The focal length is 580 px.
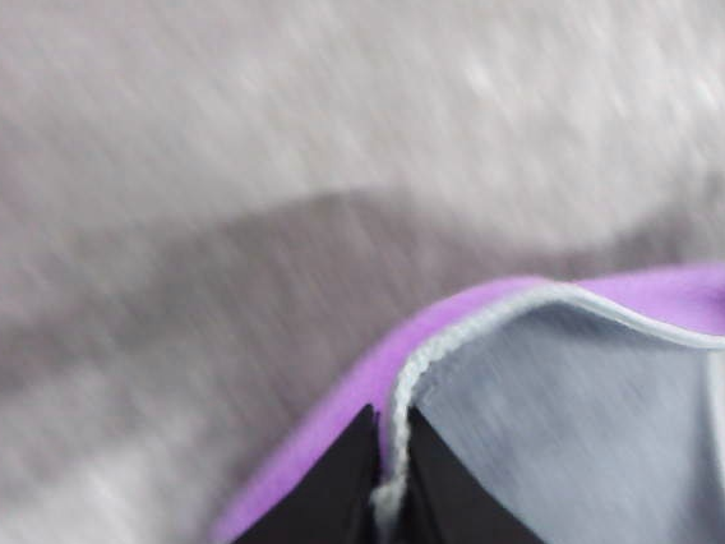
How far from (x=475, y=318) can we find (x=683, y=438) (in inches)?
6.14

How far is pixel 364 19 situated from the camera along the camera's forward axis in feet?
0.512

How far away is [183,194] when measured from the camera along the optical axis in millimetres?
131

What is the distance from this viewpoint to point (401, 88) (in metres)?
0.164

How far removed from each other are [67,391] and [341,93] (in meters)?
0.095

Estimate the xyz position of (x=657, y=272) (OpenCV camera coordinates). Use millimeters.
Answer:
(125, 0, 241)

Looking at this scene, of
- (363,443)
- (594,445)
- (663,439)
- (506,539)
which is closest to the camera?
(506,539)

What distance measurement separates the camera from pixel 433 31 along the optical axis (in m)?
0.169

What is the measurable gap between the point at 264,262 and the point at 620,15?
17.4 cm

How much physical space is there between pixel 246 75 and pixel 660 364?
0.678ft

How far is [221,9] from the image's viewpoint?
0.135 m

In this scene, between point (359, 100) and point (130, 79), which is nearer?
point (130, 79)

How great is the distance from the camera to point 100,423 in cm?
12.4

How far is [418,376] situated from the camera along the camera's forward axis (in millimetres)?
125

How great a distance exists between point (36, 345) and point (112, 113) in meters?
0.049

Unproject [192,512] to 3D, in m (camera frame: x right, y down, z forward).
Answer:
(-0.039, 0.056, 0.136)

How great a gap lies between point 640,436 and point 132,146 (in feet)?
0.722

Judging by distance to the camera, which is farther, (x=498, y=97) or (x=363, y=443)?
(x=498, y=97)

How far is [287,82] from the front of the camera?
0.144 metres

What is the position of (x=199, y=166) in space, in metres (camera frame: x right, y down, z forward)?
(-0.037, -0.024, 0.133)

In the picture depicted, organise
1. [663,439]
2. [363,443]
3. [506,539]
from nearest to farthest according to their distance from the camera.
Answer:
[506,539]
[363,443]
[663,439]

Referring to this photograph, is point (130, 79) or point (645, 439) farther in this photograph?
point (645, 439)

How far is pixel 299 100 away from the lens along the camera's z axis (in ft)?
0.480
